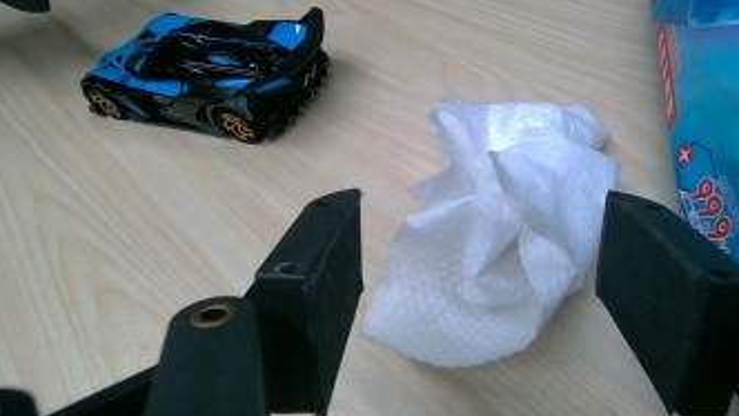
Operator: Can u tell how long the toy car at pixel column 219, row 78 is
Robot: 12.9cm.
